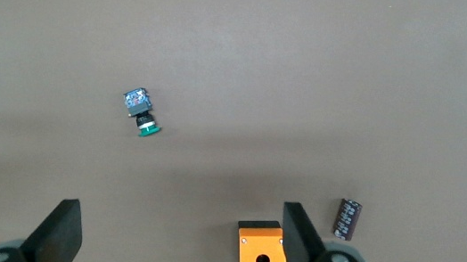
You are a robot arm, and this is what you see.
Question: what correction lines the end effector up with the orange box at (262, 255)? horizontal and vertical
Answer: 0.100 m to the right, then 0.253 m down

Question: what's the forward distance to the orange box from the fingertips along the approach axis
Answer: 0.353 m

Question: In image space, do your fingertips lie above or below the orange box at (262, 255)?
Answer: above

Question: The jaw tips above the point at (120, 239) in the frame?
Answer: yes

